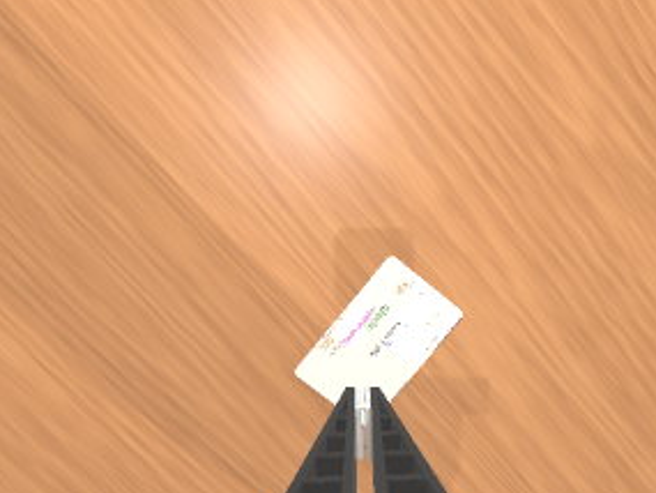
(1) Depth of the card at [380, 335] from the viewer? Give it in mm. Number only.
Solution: 288
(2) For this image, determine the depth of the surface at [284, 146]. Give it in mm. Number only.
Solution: 276
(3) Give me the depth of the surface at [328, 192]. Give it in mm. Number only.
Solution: 279
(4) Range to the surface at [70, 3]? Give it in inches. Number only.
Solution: 10.6
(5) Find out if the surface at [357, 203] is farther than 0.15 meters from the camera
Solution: Yes.
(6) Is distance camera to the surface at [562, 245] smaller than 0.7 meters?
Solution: Yes.
